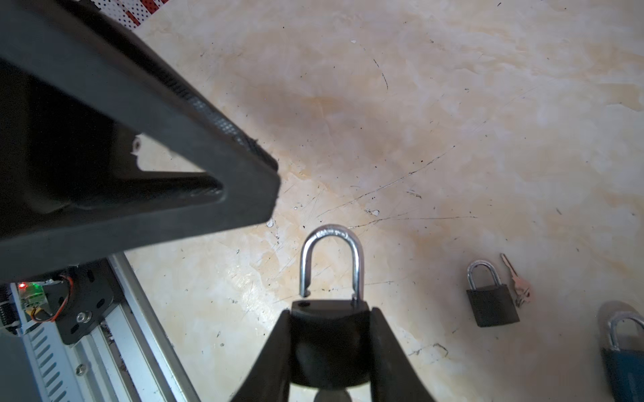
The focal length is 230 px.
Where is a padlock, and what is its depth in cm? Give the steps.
Position in the image: (490, 299)
Endpoints: (469, 300), (507, 287)
Apparent span = √((507 − 469)² + (300 − 287)²) = 40 px
Actual span ≈ 3.4 cm
Distance from the camera = focal length × actual span ÷ apparent span = 230 × 3.4 ÷ 40 = 19.6 cm
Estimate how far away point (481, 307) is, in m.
0.193
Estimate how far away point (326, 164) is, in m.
0.263
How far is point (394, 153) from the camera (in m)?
0.253
